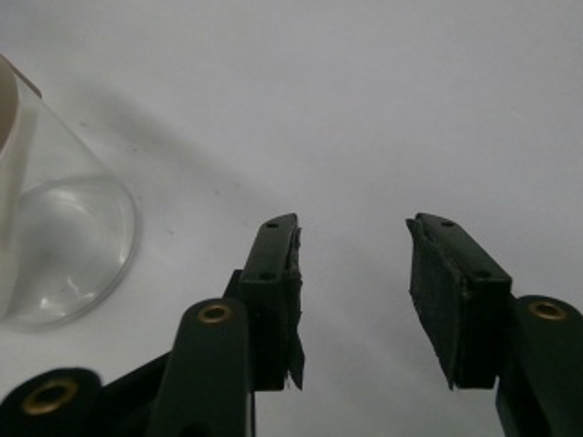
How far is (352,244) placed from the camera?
0.169m

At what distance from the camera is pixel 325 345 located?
6.03 inches

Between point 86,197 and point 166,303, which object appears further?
point 86,197

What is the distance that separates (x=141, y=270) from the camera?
6.98 inches

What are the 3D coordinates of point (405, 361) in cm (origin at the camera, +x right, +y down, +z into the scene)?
(4.3, 5.4, 14.7)

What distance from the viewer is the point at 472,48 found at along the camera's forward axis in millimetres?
210

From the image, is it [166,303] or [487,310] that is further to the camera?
[166,303]

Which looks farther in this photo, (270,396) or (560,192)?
(560,192)

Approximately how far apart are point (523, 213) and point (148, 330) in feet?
0.545

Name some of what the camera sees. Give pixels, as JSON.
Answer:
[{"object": "jar", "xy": [37, 226]}]

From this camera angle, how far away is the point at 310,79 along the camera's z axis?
8.39 inches

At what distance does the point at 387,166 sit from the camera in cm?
18.4

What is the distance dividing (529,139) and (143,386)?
0.629 ft

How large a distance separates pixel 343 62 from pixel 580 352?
7.54 inches

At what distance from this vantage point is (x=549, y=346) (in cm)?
5.8

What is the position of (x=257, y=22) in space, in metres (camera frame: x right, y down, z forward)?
(-0.020, -0.117, 0.237)

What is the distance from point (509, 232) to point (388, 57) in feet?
0.376

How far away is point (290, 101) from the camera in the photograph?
20.8 centimetres
